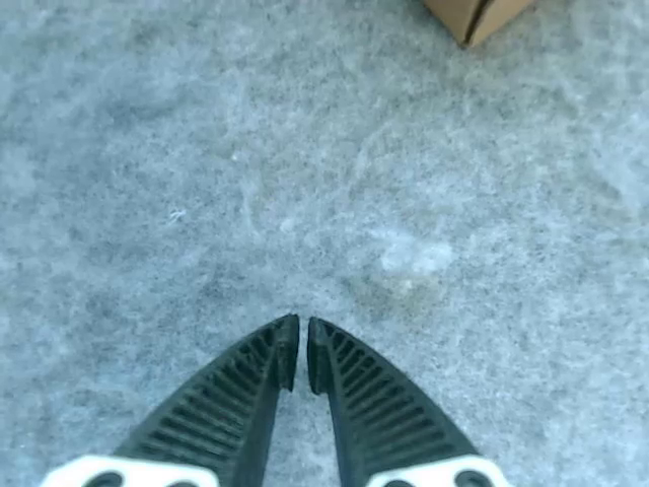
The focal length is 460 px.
Query: Estimate depth: pixel column 566, row 56.
Result: 5.7 inches
Query: Checking: how far is pixel column 59, row 263 from my camera right now?
Result: 5.7 inches
Query: Work out how far pixel column 339, row 46 is from the camera's viewpoint.
Result: 5.9 inches
Query: Find the depth of pixel column 490, row 120.
Result: 5.7 inches
Query: Estimate the real-world distance between pixel column 59, row 263 and pixel column 352, row 156.
Result: 3.9 inches
Query: How far back from the lens is pixel column 352, row 156?
Result: 5.7 inches
Query: Along the viewing direction, how far away is pixel column 359, row 420?
Result: 3.5 inches
Query: Estimate how far from the lens pixel column 449, row 66 is.
Result: 5.8 inches
